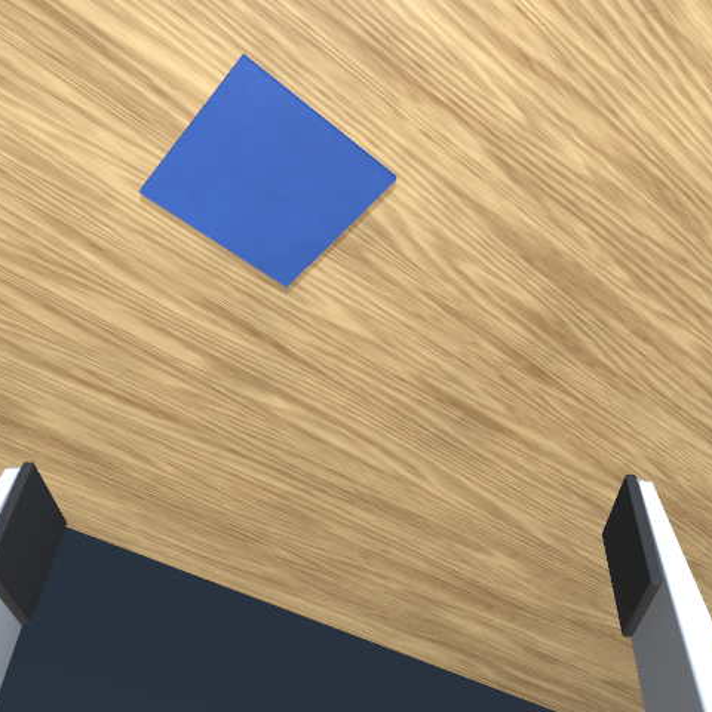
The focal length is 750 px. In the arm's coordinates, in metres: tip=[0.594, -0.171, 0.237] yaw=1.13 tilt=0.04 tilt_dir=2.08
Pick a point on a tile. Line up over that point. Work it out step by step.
Tile: at (266, 175)
Where the gripper would land: (361, 39)
Error right in the image ≈ -0.039 m
Error up in the image ≈ -0.053 m
Image right, in the arm's axes = (cos(yaw), sin(yaw)) = (cos(1.13), sin(1.13)) = (0.427, 0.904)
Image up, in the arm's axes = (-sin(yaw), cos(yaw)) = (-0.904, 0.427)
Move = error right · image right + error up · image up = -0.039 · (0.427, 0.904) + (-0.053) · (-0.904, 0.427) = (0.031, -0.058) m
Target = tip + move = (0.594, -0.171) + (0.031, -0.058) = (0.625, -0.229) m
Length of the move = √(0.031² + (-0.058)²) = 0.066 m
Lined up before moving (within 0.02 m)? 0.066 ≥ 0.02, so no
